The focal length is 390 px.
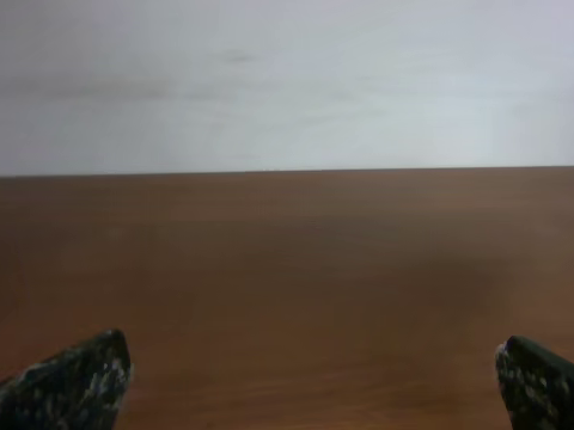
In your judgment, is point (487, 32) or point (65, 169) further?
point (65, 169)

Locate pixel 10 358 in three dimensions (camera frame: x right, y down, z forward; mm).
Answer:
(-212, 111, 317)

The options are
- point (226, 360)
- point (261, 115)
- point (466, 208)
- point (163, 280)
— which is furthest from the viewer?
point (261, 115)

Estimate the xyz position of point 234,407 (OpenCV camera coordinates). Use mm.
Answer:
(-35, 134, 271)

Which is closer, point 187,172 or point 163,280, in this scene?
point 163,280

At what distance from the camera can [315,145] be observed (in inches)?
24.16

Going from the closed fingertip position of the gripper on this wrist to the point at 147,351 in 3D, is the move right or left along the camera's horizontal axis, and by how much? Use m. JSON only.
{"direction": "left", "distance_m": 0.118}

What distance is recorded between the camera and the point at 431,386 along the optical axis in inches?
10.96

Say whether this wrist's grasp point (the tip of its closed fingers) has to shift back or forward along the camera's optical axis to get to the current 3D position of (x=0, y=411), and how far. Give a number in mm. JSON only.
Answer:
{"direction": "back", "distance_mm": 33}

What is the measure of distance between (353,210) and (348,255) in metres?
0.103

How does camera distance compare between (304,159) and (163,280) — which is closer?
(163,280)

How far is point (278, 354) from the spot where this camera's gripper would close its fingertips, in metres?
0.230

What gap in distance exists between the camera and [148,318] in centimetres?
35.0

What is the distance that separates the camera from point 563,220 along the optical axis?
1.582 ft

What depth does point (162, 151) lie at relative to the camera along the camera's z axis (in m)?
0.612

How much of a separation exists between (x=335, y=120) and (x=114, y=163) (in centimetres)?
34.5

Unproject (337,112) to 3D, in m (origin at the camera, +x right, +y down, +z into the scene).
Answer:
(0.079, -0.157, 0.591)

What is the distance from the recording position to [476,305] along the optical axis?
351 millimetres

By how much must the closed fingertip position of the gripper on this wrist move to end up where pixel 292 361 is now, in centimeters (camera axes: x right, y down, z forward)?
(-0.3, 8.0, 20.9)

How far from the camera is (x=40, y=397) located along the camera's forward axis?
0.068m

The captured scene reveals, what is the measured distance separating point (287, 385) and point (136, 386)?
10.9cm

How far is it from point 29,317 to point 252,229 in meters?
0.229

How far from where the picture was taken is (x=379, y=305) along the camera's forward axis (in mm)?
355

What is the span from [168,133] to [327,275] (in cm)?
35.0

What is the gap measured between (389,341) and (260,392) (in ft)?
0.370

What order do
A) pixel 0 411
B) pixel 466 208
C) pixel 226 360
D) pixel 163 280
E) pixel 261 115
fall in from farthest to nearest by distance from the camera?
pixel 261 115, pixel 466 208, pixel 163 280, pixel 226 360, pixel 0 411

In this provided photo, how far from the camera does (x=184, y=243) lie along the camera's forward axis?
454 millimetres
